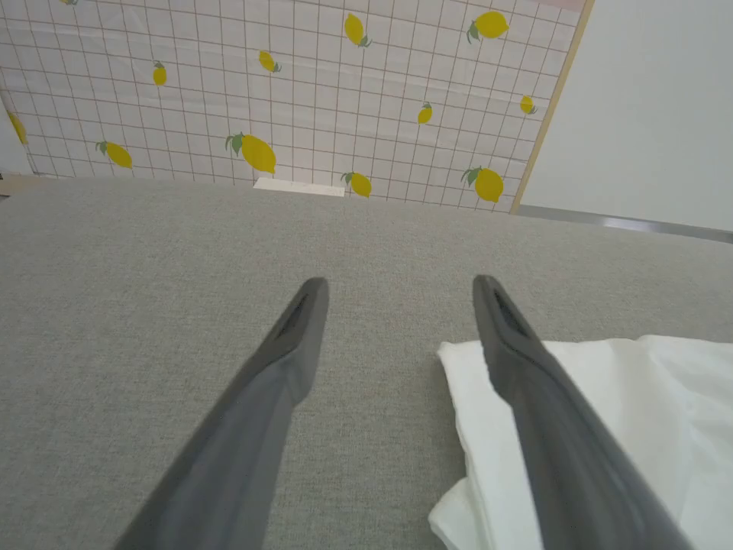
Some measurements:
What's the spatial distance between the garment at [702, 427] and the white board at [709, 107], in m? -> 1.238
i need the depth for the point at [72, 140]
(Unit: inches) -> 36.5
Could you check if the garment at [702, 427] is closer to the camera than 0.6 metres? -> yes
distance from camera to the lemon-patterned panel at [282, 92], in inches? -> 33.2
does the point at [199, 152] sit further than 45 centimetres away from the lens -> yes
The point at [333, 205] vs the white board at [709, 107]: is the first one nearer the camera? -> yes
